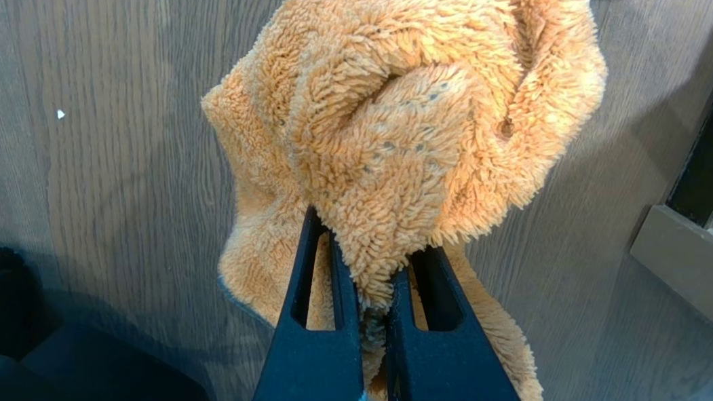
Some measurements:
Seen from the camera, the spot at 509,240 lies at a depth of 0.439 m.
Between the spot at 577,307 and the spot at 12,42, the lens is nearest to the spot at 12,42.
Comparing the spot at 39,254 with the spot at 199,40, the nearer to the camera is the spot at 199,40.
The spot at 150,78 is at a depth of 0.375 m.
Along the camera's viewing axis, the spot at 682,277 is 0.389 m out.
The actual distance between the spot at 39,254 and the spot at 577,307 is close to 0.576 m.
